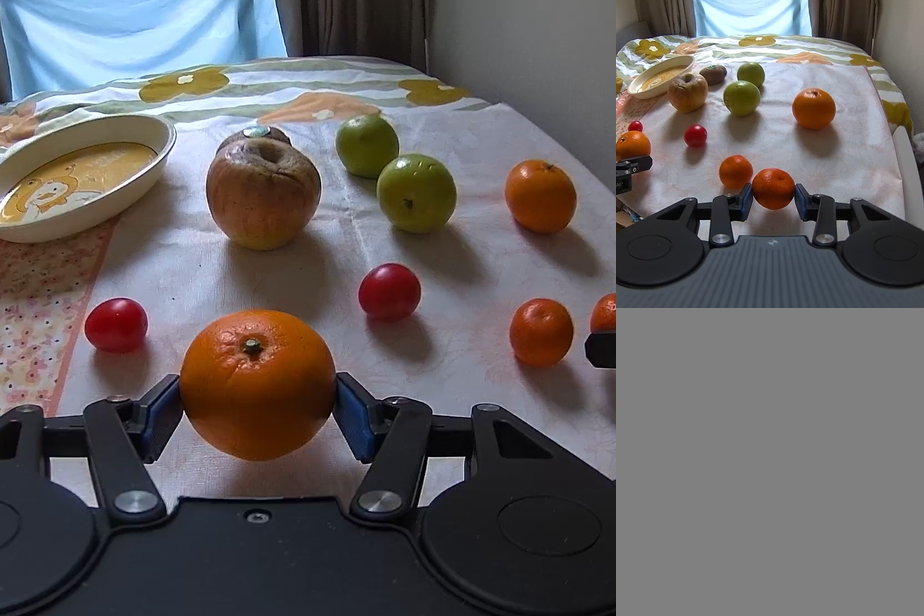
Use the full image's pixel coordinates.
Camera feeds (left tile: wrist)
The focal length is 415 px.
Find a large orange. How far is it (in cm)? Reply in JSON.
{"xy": [259, 383], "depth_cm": 12.0}
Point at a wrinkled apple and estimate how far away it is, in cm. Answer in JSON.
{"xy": [263, 192], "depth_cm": 22.4}
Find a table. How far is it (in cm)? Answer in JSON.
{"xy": [544, 258], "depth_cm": 23.9}
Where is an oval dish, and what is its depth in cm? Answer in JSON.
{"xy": [73, 181], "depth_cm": 34.8}
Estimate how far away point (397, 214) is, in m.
0.251
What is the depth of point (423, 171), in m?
0.236
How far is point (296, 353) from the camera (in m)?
0.126
